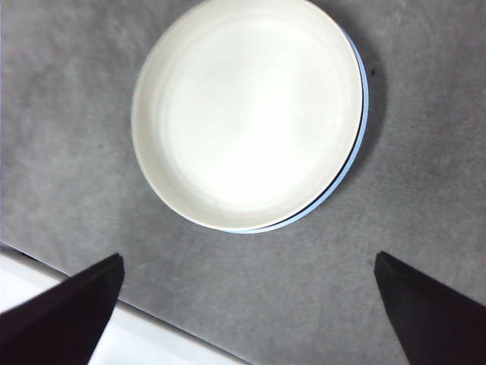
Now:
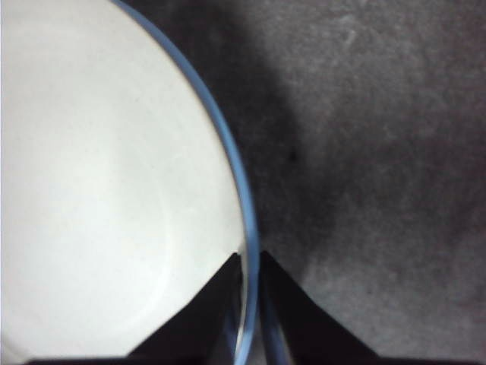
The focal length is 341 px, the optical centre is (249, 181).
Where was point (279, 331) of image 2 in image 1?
on the gripper
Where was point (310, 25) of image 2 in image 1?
[381, 17]
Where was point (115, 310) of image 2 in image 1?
[270, 164]
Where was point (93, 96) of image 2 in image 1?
[272, 55]
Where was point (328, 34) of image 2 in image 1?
[389, 20]
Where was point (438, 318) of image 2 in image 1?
[447, 132]
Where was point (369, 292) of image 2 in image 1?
[412, 127]
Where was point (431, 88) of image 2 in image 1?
[434, 35]
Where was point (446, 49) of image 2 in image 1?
[439, 20]
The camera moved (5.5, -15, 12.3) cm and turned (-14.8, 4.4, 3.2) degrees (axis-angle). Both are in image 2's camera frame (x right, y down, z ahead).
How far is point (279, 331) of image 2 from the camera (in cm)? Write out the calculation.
In image 1: it moves with the camera, so can't triangulate
Depth by eye ≈ 8.1 cm
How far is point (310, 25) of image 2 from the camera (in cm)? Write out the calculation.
In image 1: (381, 17)
Lens distortion: small
With the camera's turn undone = (381, 17) rotated by (14.8, -4.4, -3.2) degrees = (359, -111)
Shift in y = -111 − 25 = -136 px
Pixels from centre = -111 − 181 = -292 px
Depth = (focal length × move down − pixels from centre × move ahead) / shift = (341 × (-15) − (-292) × 12.3) / (-136) = (-5115 − (-3591.6)) / (-136) = -1523.4 / (-136) = 11.2 cm
